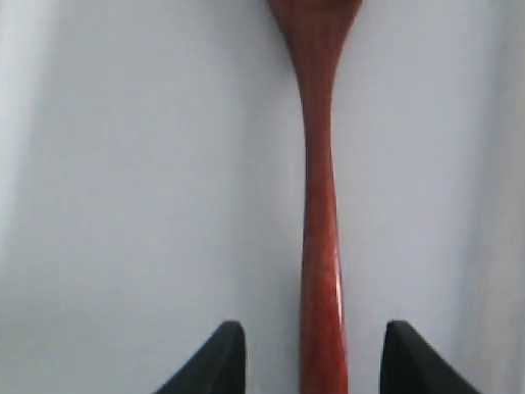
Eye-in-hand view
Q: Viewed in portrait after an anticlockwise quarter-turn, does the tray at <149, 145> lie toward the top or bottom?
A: Bottom.
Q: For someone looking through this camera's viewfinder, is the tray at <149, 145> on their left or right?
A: Left.
